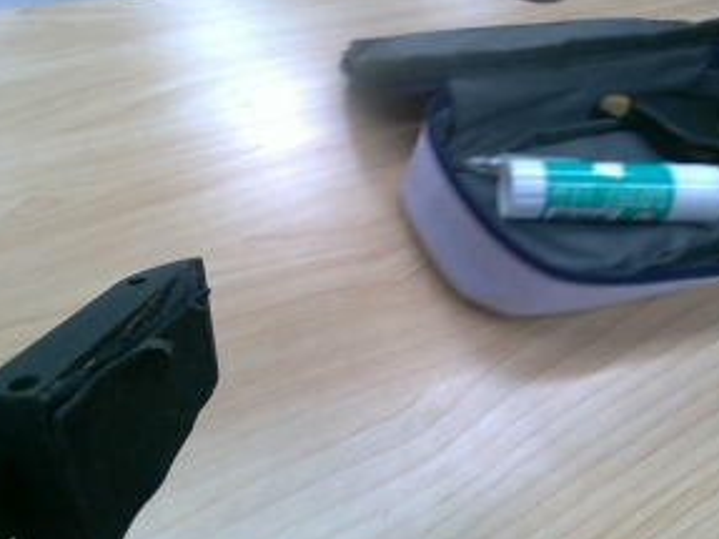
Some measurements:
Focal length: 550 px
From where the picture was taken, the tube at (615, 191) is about 21.6 centimetres away.
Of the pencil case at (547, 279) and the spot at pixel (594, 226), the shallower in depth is the pencil case at (547, 279).
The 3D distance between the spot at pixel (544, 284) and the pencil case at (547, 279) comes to 0.3 centimetres.
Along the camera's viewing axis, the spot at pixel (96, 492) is 6.6 centimetres out.
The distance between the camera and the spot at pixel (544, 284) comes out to 18.3 centimetres.
